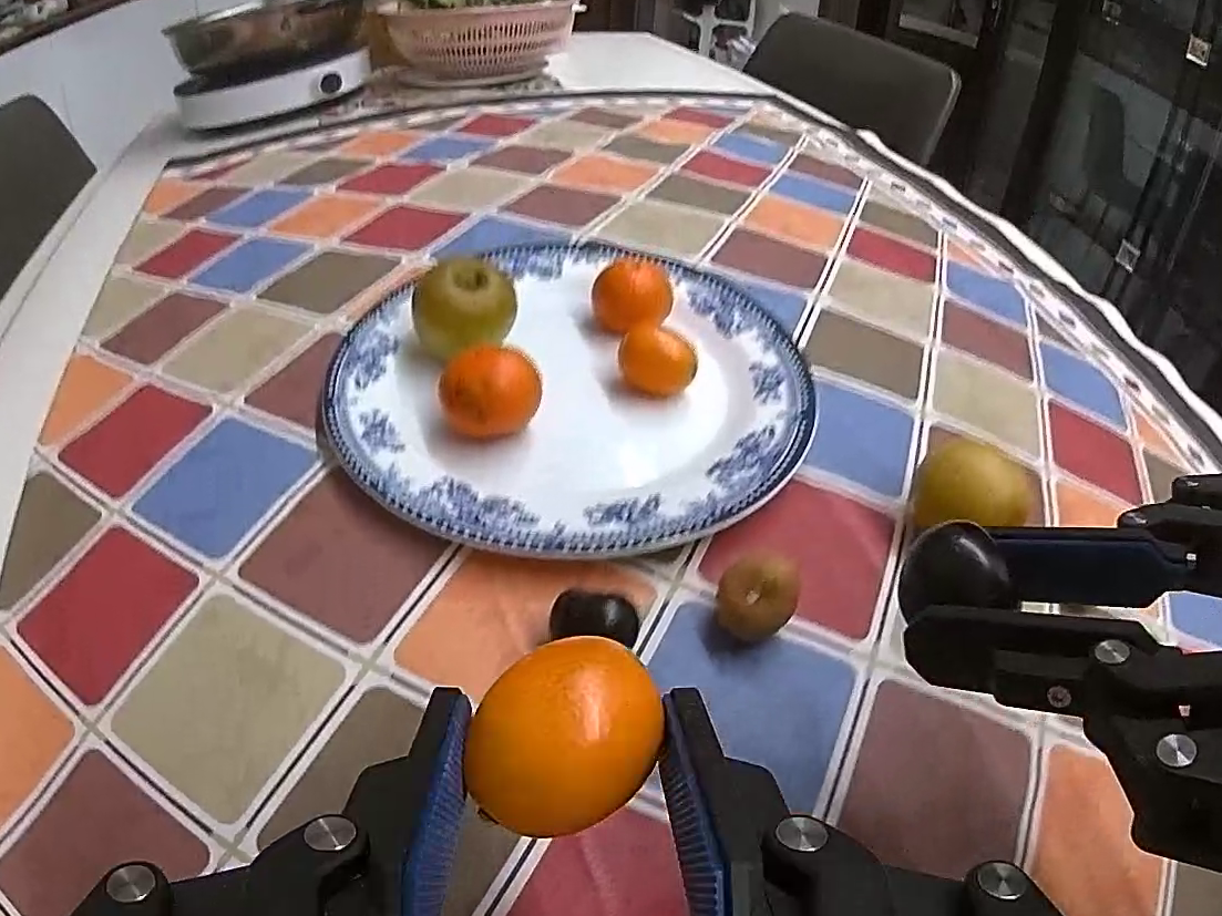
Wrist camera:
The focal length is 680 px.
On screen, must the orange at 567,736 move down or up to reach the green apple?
Up
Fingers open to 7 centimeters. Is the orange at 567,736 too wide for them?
No
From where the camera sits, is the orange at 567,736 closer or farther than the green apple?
Closer
